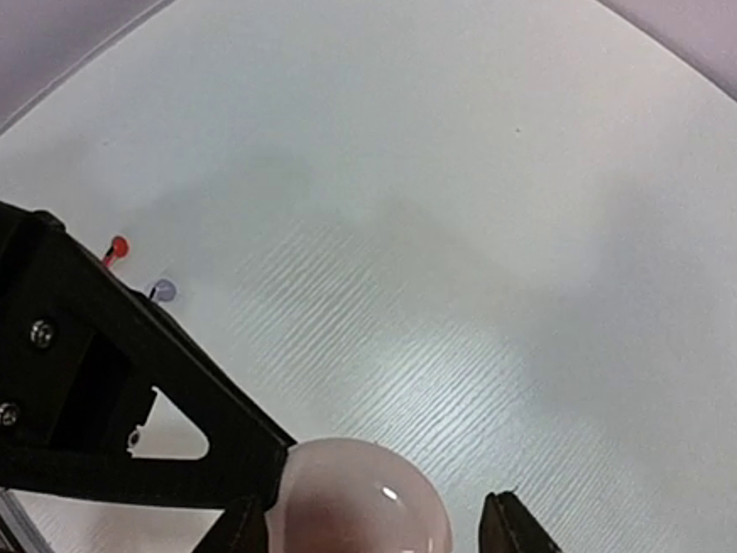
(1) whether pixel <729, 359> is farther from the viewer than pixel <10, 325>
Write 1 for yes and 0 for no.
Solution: 1
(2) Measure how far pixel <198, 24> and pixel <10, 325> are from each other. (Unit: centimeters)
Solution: I get 48.0 cm.
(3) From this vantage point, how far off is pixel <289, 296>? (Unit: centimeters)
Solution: 41.5 cm, roughly.
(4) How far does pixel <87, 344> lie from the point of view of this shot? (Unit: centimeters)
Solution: Its depth is about 12.8 cm.
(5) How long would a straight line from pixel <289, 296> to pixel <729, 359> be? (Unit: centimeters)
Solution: roughly 34.5 cm
